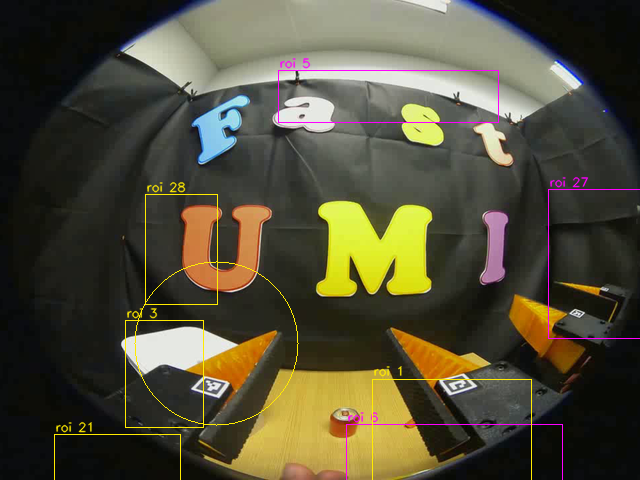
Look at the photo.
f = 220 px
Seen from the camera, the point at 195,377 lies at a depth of 65 millimetres.
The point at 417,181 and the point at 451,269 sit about 329 millimetres from each other.
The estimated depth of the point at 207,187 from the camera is 630 millimetres.
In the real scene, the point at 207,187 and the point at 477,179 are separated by 918 millimetres, point to point.
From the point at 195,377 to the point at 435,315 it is 646 millimetres.
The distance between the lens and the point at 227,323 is 562 millimetres.
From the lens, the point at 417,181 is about 596 millimetres away.
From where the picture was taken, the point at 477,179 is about 555 millimetres away.
